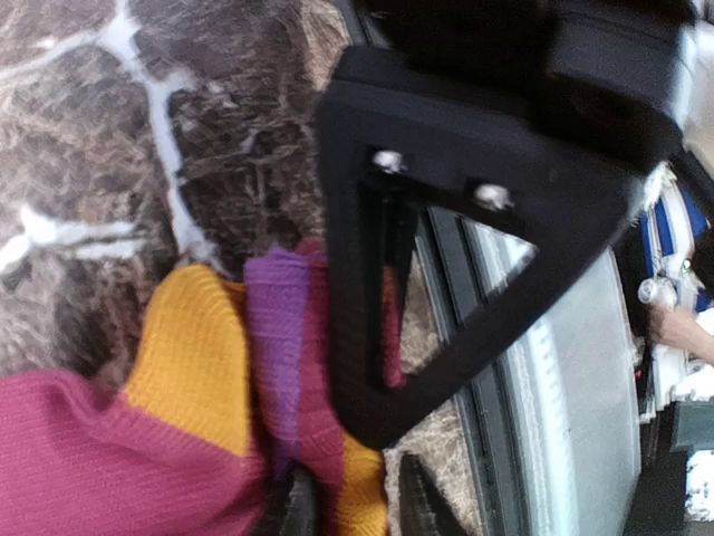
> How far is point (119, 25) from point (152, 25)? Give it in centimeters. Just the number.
1.2
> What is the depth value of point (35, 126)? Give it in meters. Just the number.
0.070
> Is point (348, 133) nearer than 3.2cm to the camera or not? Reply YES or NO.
NO
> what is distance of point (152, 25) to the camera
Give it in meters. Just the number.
0.099
